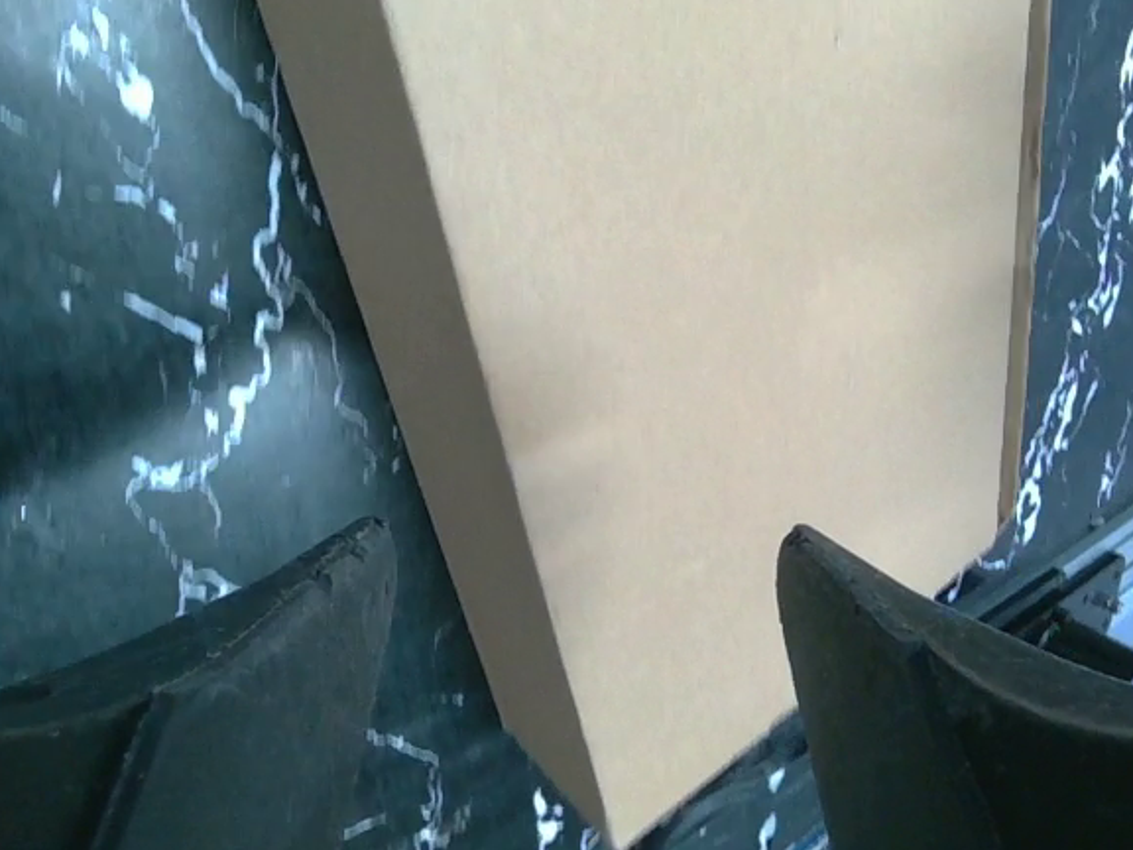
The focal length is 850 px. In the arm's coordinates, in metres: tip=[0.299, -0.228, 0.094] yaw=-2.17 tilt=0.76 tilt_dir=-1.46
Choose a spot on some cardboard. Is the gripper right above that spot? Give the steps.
Cardboard: at (665, 158)
Spot straight below the gripper: (420, 421)
Error right in the picture ~ 0.046 m
Error up in the picture ~ 0.058 m
Picture right, in the arm's axes = (cos(yaw), sin(yaw)) = (cos(-2.17), sin(-2.17)) = (-0.564, -0.826)
Picture up, in the arm's axes = (-sin(yaw), cos(yaw)) = (0.826, -0.564)
Move = error right * picture right + error up * picture up = 0.046 * (-0.564, -0.826) + 0.058 * (0.826, -0.564) = (0.022, -0.071) m
New position = tip + move = (0.299, -0.228) + (0.022, -0.071) = (0.321, -0.299) m
Distance to move = sqrt(0.022**2 + (-0.071)**2) = 0.074 m
Lined up (within 0.02 m)? 0.074 >= 0.02, so no
